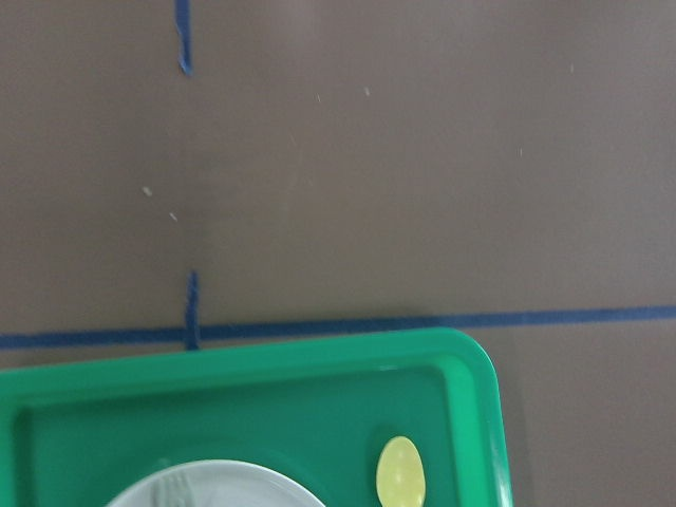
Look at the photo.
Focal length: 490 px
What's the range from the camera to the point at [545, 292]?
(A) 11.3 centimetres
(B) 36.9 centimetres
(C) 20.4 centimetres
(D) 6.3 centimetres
(B) 36.9 centimetres

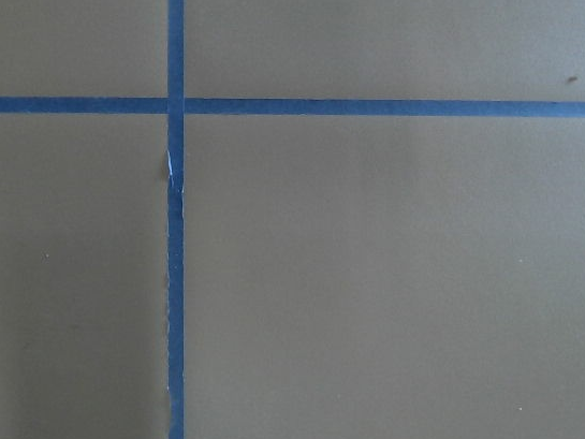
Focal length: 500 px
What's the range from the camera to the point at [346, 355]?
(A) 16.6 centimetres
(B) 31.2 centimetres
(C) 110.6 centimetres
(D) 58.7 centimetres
(B) 31.2 centimetres

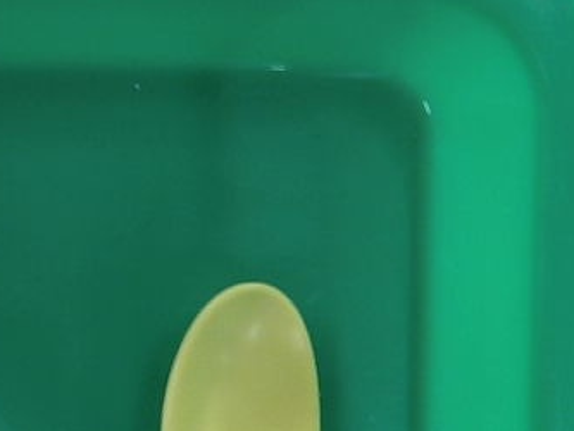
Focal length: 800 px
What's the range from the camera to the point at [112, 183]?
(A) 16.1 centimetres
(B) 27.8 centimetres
(A) 16.1 centimetres

